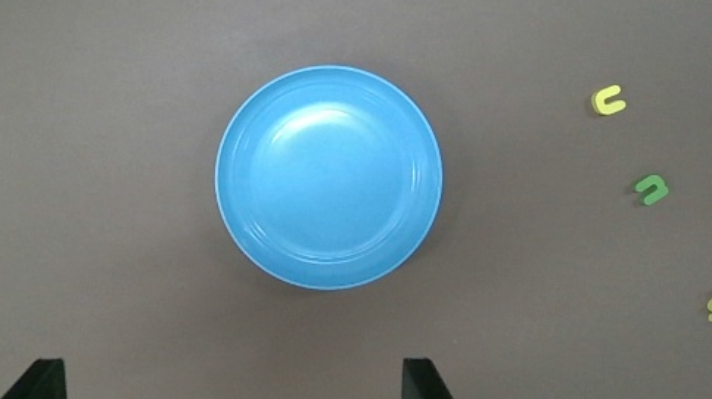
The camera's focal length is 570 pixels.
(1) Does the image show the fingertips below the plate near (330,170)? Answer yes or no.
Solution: yes
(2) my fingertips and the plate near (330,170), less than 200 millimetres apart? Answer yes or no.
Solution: no
